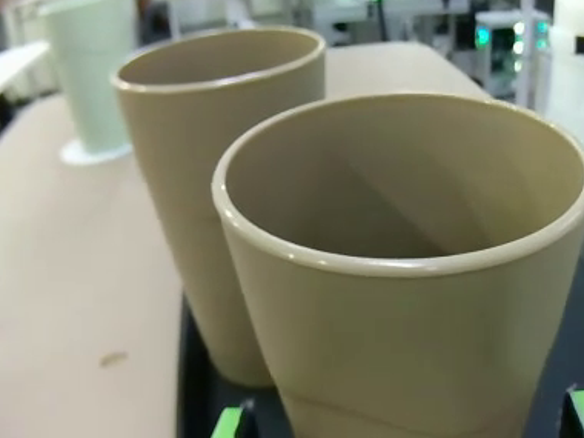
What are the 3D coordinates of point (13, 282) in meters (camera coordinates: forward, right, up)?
(0.385, -0.211, -0.046)

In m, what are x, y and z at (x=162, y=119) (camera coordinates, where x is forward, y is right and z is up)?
(0.189, -0.045, 0.034)

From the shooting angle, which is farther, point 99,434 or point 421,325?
point 99,434

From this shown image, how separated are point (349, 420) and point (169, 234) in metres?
0.133

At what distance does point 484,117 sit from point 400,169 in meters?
0.032

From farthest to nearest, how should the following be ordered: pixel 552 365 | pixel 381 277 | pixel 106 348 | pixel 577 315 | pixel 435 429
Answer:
pixel 106 348 → pixel 577 315 → pixel 552 365 → pixel 435 429 → pixel 381 277

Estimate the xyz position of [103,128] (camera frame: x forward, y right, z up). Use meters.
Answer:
(0.540, -0.191, 0.090)

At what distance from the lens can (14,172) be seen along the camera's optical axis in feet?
1.843

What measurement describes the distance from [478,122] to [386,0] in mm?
1910

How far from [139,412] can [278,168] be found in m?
0.178

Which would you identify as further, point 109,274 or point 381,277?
point 109,274

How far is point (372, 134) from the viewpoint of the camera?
16.2 cm

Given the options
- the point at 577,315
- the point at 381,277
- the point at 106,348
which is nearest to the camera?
the point at 381,277

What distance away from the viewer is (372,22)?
2001 mm

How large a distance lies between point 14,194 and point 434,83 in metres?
0.475

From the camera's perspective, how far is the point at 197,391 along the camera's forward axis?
0.871 ft

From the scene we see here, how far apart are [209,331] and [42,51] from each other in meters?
1.165

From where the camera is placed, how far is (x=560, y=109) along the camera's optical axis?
677 mm

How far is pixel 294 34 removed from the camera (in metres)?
0.235

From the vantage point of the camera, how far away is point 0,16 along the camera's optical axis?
2866 millimetres

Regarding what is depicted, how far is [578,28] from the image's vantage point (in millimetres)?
604

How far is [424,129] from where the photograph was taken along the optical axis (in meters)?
0.158

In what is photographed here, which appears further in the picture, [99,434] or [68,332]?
[68,332]
